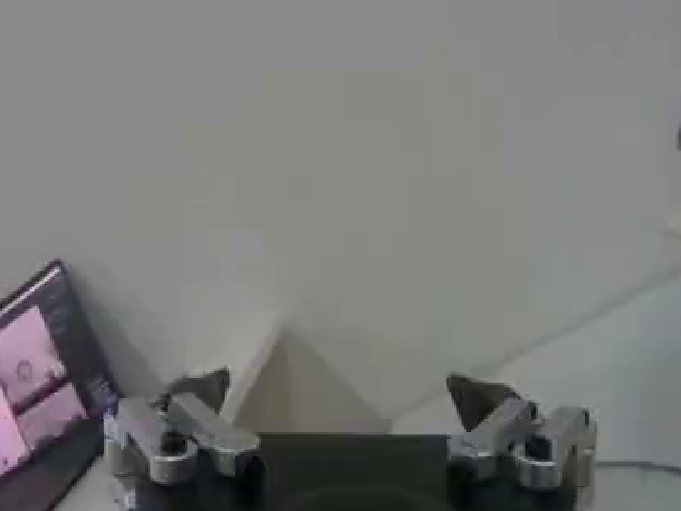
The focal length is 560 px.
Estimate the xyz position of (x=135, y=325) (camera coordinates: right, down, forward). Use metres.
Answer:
(-0.305, 0.103, 0.811)

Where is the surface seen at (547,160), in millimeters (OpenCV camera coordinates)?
(241, -112, 660)

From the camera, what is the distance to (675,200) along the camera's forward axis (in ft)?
2.143

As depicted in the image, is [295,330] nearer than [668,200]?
No

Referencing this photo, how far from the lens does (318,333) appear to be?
30.40 inches

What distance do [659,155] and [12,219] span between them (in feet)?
2.819

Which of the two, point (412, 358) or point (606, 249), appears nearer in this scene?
point (606, 249)

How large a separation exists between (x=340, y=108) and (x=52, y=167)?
0.416m

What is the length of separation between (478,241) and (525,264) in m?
0.065

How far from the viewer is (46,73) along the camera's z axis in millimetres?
717

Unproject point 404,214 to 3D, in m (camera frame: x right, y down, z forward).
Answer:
(0.080, -0.052, 0.705)

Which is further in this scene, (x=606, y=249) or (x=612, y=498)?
(x=606, y=249)

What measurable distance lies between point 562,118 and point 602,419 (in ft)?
1.078

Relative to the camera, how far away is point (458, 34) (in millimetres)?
632

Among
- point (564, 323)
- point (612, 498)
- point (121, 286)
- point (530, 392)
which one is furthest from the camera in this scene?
point (121, 286)

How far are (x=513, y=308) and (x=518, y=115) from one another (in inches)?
9.50

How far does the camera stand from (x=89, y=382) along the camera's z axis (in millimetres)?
773

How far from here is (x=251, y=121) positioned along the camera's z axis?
697mm

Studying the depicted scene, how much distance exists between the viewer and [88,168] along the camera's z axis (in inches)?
29.46

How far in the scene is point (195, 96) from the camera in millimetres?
697

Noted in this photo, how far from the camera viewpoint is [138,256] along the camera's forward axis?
77.7 cm

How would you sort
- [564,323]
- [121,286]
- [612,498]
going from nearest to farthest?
[612,498] < [564,323] < [121,286]

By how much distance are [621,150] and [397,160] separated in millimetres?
253
